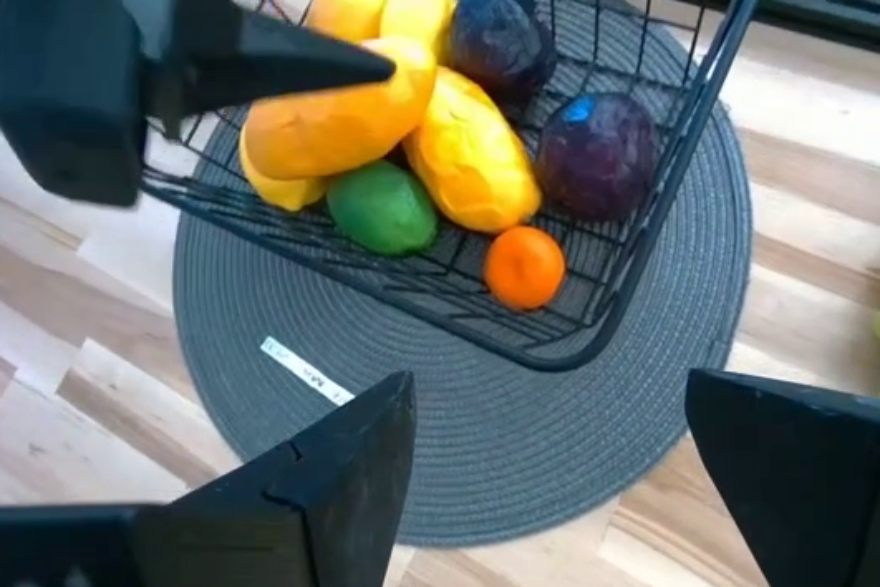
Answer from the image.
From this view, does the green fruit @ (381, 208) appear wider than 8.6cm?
No.
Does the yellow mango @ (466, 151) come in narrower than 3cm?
No.
